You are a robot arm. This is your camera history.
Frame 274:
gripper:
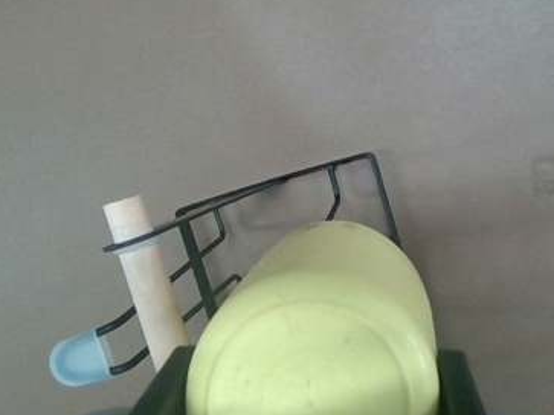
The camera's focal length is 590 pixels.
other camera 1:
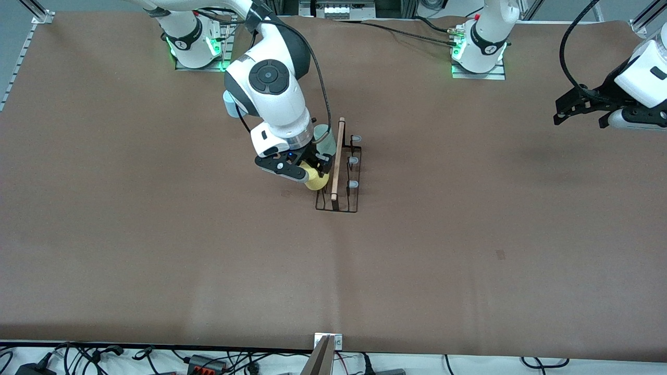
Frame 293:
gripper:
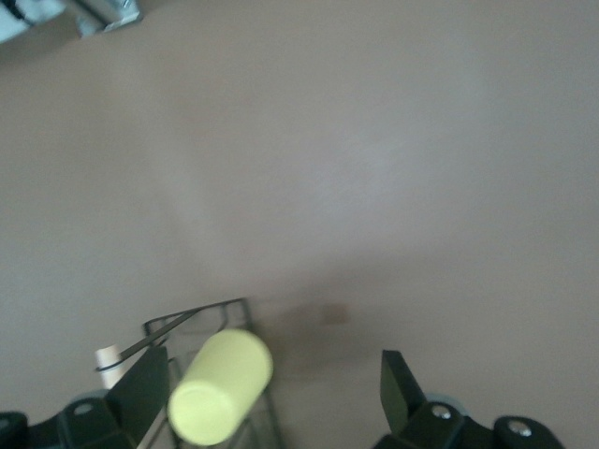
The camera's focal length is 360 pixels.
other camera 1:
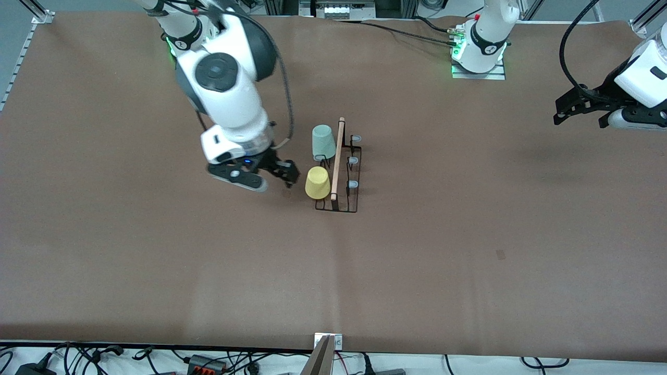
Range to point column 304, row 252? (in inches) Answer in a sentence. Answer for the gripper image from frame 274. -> The camera sees point column 304, row 252 at a depth of 6.3 inches.
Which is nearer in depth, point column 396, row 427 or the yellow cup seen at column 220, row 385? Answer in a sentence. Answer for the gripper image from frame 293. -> Between point column 396, row 427 and the yellow cup seen at column 220, row 385, the one closer to the camera is point column 396, row 427.
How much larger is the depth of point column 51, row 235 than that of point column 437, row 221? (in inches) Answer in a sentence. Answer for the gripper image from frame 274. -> Relative to point column 437, row 221, point column 51, row 235 is further back by 3.1 inches.
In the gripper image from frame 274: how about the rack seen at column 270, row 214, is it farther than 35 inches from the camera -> No
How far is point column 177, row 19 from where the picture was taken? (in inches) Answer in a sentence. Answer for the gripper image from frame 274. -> The distance from the camera to point column 177, row 19 comes out to 14.8 inches.
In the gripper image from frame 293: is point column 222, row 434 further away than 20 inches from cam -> No
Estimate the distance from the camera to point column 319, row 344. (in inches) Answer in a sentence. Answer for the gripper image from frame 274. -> From where the picture was taken, point column 319, row 344 is about 5.1 inches away.
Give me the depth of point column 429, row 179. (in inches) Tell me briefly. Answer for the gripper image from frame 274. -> The camera depth at point column 429, row 179 is 13.6 inches.
